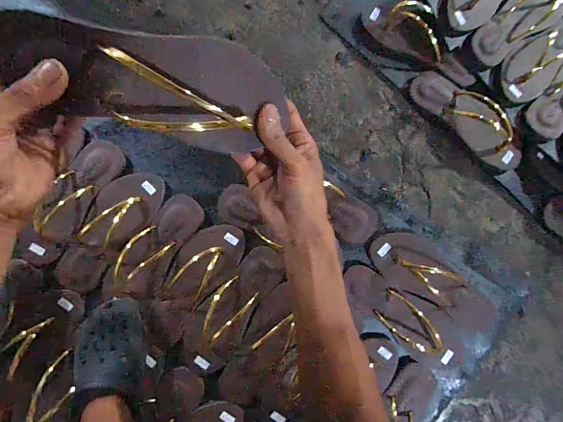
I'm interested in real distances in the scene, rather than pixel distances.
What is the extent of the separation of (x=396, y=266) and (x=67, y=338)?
22.16 inches

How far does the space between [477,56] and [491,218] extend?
11.58 inches

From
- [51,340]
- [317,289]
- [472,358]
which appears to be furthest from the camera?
[472,358]

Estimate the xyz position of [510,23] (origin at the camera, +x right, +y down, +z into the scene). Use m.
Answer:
(0.418, -0.343, 0.574)

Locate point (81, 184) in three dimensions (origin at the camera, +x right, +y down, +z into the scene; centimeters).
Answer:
(-33.9, -4.4, 51.6)

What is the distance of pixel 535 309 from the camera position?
21.58 inches

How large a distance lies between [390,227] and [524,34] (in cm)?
42.8

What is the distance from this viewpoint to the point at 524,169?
583mm

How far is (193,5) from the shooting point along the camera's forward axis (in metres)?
0.572

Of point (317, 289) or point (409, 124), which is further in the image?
point (409, 124)

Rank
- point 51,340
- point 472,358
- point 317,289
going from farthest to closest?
point 472,358 > point 51,340 > point 317,289

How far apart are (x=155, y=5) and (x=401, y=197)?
56.8 cm

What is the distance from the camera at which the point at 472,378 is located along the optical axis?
1.782ft

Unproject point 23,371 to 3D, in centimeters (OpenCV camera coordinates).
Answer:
(-40.0, 24.9, 46.9)

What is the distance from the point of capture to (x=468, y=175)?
0.566 meters

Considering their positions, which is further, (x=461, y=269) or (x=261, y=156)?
(x=461, y=269)

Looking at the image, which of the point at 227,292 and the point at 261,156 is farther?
the point at 227,292

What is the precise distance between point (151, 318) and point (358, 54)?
0.602 meters

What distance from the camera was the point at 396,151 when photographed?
0.573 meters

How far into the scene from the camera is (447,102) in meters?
0.563

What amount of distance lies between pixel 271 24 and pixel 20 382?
2.408 ft

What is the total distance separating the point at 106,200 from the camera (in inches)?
20.69

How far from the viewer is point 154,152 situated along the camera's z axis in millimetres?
533
